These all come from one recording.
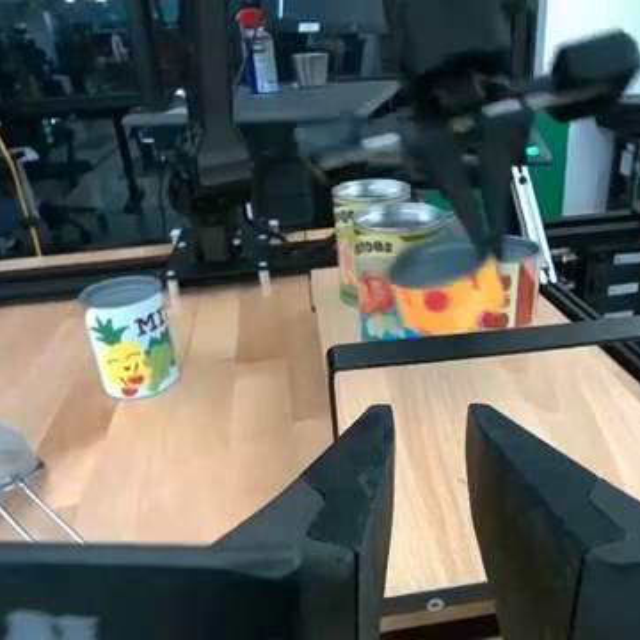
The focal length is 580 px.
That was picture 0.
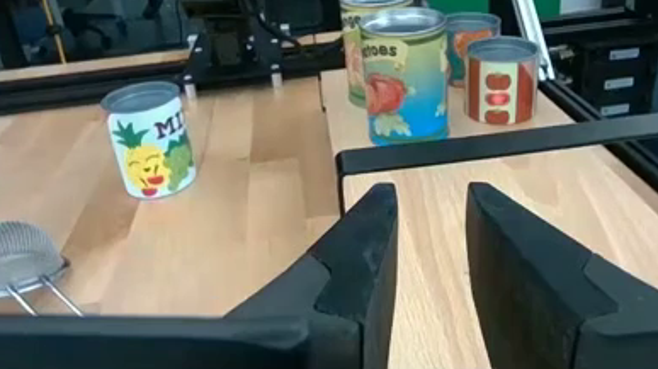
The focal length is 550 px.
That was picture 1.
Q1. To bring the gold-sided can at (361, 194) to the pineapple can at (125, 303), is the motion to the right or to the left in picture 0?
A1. left

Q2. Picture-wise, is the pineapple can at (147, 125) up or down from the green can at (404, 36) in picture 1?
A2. down

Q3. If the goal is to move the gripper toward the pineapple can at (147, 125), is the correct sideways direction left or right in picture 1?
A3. left

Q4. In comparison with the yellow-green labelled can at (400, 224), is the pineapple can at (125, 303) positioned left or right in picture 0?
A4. left

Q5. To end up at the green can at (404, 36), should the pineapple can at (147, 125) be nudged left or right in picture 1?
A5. right

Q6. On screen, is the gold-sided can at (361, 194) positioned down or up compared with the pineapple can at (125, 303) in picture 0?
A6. up

